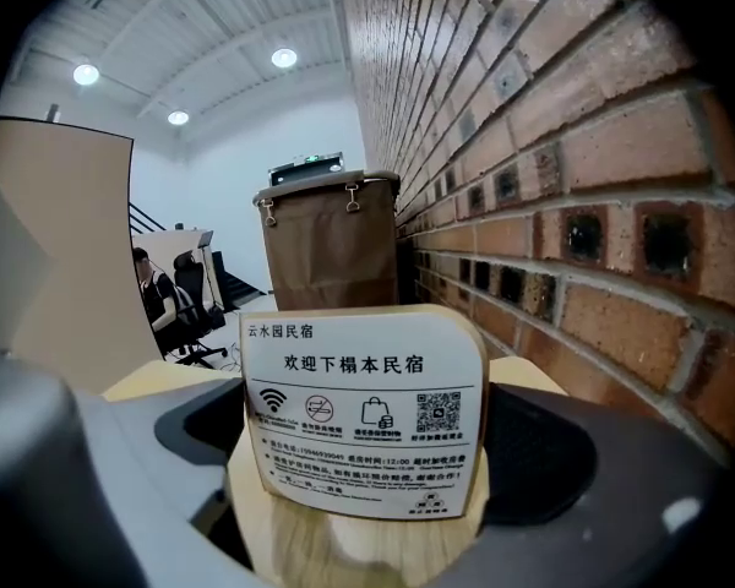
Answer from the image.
**Where in the image do you see the card stand, and how far from the camera (in cm)?**
(364, 413), 6.7 centimeters

**At what distance from the camera does point (256, 292) appear?**
approximately 434.3 centimeters

**Who's farther from the camera here, point (265, 347) or point (230, 353)?**
point (230, 353)

